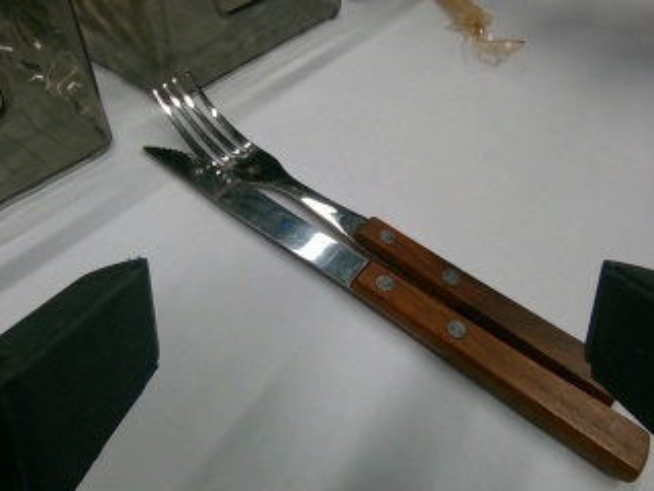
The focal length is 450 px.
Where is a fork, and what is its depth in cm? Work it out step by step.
Location: (211, 136)
Edges: (156, 91), (612, 402)
Size in pixels = √((612 - 156)² + (402 - 91)²) = 552 px
Physical size ≈ 21.7 cm
Depth = focal length × physical size / size in pixels = 450 × 21.7 / 552 = 17.7 cm
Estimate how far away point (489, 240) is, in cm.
18.4
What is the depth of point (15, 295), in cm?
14.1
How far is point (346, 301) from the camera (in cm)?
15.6
